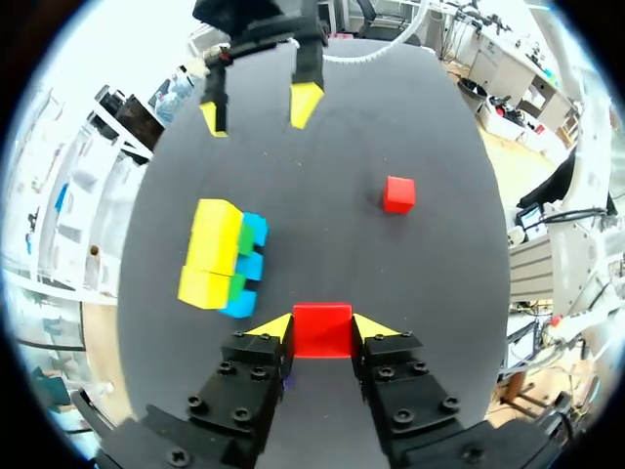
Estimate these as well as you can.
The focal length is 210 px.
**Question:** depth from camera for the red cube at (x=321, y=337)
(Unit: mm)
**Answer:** 103 mm

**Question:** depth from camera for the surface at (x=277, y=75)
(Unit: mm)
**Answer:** 339 mm

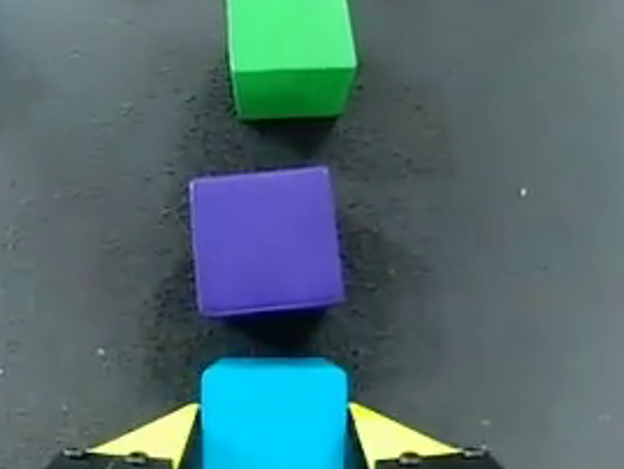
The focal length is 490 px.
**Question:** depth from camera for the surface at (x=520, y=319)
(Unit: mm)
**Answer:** 134 mm

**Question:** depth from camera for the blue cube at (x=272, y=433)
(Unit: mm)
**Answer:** 99 mm

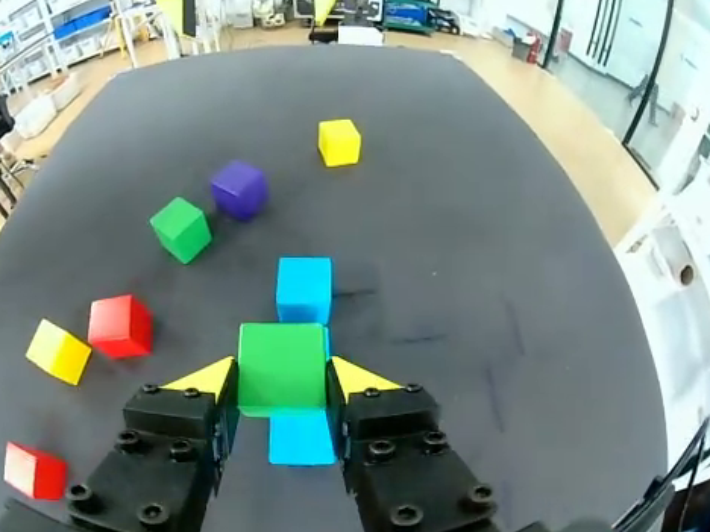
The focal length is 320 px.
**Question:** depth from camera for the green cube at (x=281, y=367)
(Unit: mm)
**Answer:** 100 mm

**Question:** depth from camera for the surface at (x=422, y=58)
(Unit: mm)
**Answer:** 480 mm

